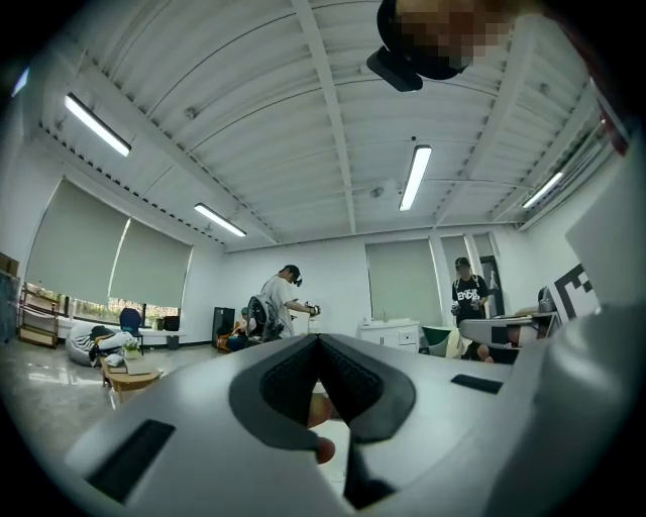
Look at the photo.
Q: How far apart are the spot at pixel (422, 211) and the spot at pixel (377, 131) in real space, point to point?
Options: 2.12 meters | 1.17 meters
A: 2.12 meters
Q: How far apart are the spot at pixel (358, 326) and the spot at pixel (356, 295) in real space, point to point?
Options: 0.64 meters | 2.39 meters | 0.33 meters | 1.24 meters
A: 0.64 meters
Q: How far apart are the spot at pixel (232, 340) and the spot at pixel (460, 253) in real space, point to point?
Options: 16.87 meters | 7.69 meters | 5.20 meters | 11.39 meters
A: 5.20 meters
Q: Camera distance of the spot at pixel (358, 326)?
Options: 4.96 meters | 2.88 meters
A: 2.88 meters
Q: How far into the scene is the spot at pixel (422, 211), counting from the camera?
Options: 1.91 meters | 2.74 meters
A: 2.74 meters
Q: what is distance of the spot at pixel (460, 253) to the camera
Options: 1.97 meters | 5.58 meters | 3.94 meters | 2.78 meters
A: 2.78 meters
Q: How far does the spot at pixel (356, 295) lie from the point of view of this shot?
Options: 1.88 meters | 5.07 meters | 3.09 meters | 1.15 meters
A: 3.09 meters
